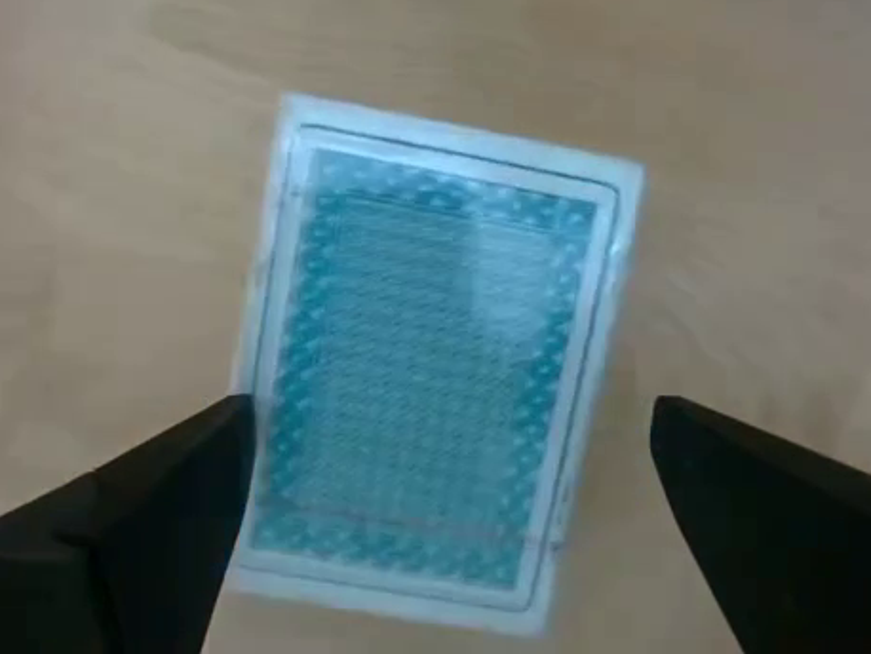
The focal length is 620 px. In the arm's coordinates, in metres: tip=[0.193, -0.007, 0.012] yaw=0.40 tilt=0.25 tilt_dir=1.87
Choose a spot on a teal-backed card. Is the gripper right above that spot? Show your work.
Teal-backed card: pixel (440, 350)
Spot straight below the gripper: (450, 411)
Error right in the picture ≈ -0.003 m
Error up in the picture ≈ 0.011 m
Picture right, in the arm's axes = (cos(yaw), sin(yaw)) = (cos(0.40), sin(0.40)) = (0.921, 0.389)
Picture up, in the arm's axes = (-sin(yaw), cos(yaw)) = (-0.389, 0.921)
Move = error right × picture right + error up × picture up = -0.003 × (0.921, 0.389) + 0.011 × (-0.389, 0.921) = (-0.007, 0.009) m
New position = tip + move = (0.193, -0.007) + (-0.007, 0.009) = (0.186, 0.002) m
Length of the move = √((-0.007)² + 0.009²) = 0.011 m
Lined up (within 0.02 m)? 0.011 < 0.02, so yes
